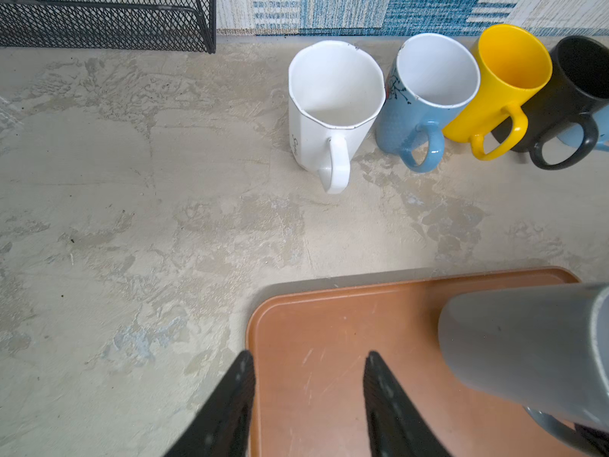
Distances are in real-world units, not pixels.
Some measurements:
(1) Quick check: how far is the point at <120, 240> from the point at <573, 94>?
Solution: about 0.494 meters
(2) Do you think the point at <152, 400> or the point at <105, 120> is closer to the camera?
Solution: the point at <152, 400>
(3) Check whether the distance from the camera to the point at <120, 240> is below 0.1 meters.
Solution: no
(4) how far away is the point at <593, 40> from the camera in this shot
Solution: about 0.266 meters
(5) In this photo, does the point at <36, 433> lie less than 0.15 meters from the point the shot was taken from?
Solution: no
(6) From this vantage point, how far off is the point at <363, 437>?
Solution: about 0.244 meters
